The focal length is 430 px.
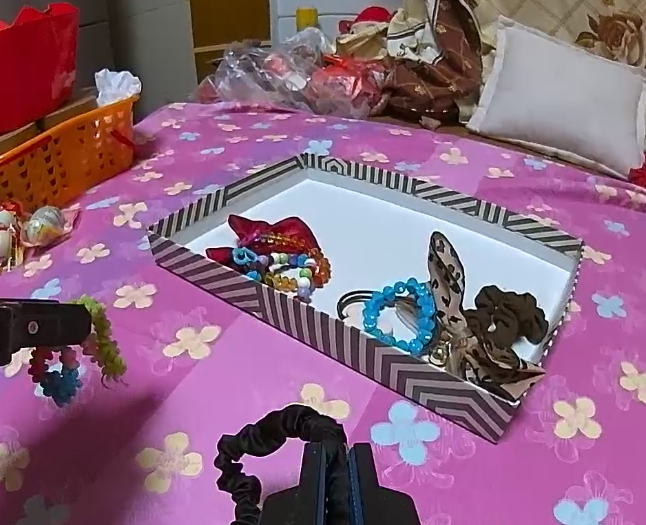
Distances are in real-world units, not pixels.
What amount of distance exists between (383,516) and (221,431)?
167 millimetres

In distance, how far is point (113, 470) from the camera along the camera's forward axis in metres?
0.200

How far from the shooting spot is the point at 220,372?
26.3cm

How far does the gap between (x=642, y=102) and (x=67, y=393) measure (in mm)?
1175

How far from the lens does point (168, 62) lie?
57.95 inches

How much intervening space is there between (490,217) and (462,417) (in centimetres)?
23.4

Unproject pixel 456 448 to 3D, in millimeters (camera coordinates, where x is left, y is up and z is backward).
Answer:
(-75, -101, -211)

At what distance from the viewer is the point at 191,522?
17.6cm

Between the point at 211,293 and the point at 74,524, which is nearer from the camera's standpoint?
the point at 74,524

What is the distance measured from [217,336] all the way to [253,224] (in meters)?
0.124

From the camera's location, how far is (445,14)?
2.861ft

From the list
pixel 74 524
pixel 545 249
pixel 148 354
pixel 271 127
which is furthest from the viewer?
pixel 271 127

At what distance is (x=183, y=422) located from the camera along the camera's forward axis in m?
0.229

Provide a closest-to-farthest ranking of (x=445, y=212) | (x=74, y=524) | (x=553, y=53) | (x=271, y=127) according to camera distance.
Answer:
(x=74, y=524) → (x=445, y=212) → (x=271, y=127) → (x=553, y=53)

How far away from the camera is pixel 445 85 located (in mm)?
875

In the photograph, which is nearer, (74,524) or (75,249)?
(74,524)

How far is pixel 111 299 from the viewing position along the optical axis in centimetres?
33.8

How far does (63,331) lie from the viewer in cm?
15.8

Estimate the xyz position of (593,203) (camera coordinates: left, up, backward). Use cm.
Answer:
(-36.6, 9.9, -49.8)

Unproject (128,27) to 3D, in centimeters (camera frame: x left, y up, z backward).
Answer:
(78.3, 102.1, -144.1)

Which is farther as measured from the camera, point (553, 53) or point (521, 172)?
point (553, 53)

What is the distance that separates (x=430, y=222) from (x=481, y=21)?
0.810 m

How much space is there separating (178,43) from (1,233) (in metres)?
1.307
